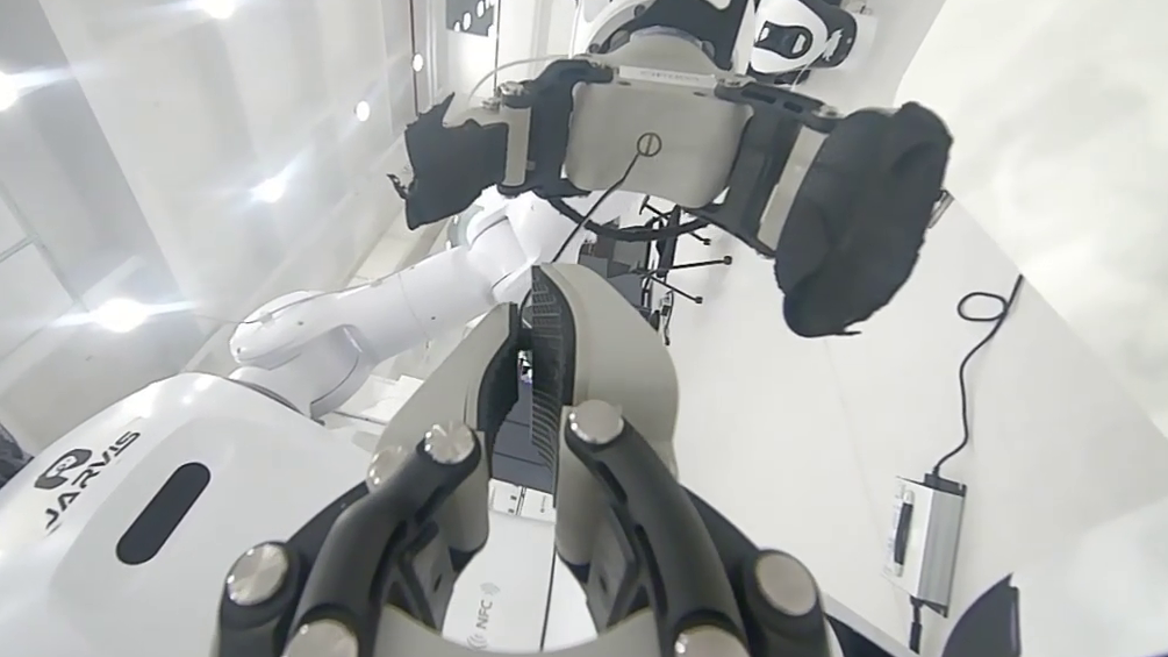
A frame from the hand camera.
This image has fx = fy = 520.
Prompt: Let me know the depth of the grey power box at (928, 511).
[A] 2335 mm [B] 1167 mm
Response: [B]

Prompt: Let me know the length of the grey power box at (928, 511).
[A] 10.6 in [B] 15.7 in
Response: [A]

